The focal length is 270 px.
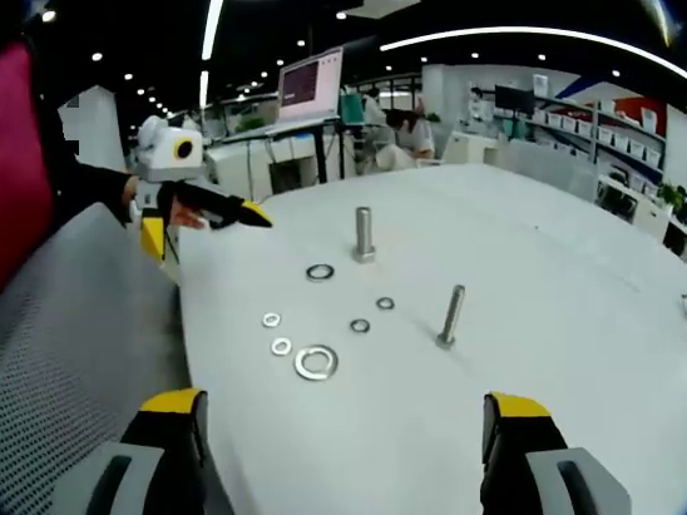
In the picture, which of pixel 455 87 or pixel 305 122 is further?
pixel 455 87

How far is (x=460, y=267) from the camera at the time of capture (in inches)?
12.61

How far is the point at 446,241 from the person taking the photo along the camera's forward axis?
0.382 metres

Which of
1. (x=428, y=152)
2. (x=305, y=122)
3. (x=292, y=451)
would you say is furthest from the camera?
(x=428, y=152)

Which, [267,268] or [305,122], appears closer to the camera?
[267,268]

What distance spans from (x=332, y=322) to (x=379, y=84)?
200.64 inches

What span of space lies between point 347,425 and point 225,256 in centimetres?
31.0

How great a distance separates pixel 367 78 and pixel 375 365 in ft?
16.875

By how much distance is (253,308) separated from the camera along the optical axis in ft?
0.883

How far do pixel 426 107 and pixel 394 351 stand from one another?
174.26 inches

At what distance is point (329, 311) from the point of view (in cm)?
26.2

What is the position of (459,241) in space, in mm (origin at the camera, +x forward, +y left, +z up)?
(382, -178, 27)

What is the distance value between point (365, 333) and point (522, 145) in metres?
1.245

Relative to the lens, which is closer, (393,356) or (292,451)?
(292,451)

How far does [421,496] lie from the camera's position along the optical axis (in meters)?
0.106

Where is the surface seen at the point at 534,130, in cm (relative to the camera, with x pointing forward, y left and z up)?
(269.1, -266.0, 182.9)

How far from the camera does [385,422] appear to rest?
0.514 ft

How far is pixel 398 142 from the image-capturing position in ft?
6.973

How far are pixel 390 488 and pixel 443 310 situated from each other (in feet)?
0.585

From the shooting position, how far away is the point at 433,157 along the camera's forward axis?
2018mm

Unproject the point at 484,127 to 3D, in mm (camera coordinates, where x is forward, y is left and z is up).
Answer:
(3086, -2005, 1893)

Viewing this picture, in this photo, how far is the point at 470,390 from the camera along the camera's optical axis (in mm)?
171

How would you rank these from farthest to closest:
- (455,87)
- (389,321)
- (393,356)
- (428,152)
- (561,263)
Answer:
(455,87) → (428,152) → (561,263) → (389,321) → (393,356)
